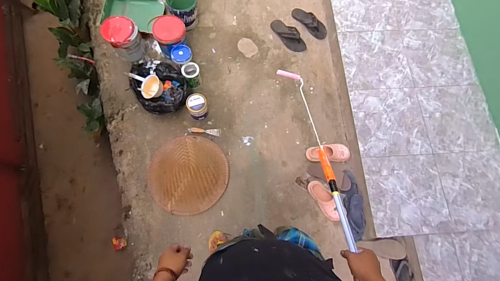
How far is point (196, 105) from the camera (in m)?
1.417
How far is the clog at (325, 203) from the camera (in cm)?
137.2
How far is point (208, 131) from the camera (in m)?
1.480
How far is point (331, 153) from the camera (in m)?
1.400
